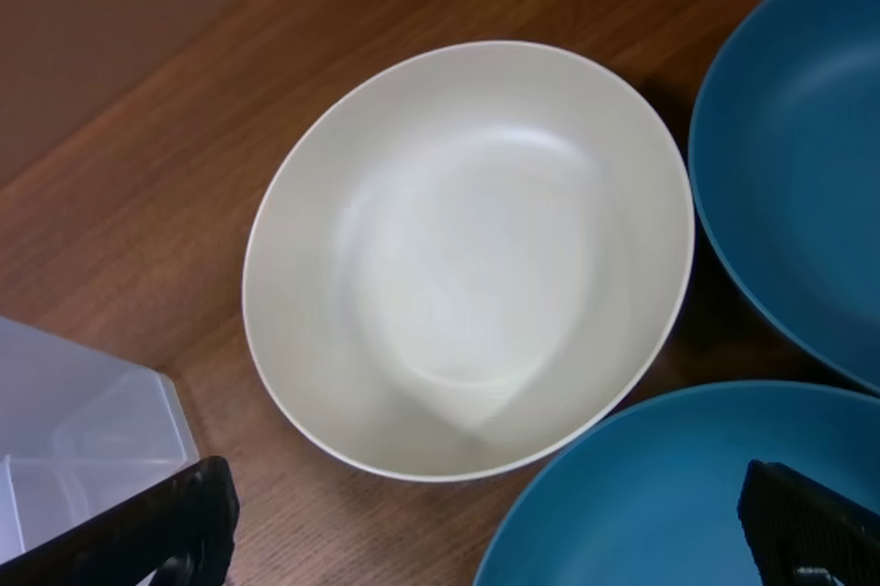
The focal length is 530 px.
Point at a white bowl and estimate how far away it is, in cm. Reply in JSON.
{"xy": [471, 238], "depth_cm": 27.7}
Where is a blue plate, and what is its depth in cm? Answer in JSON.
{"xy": [624, 518], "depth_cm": 20.6}
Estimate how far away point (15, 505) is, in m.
0.173
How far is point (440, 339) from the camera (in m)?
0.263
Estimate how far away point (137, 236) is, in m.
0.346
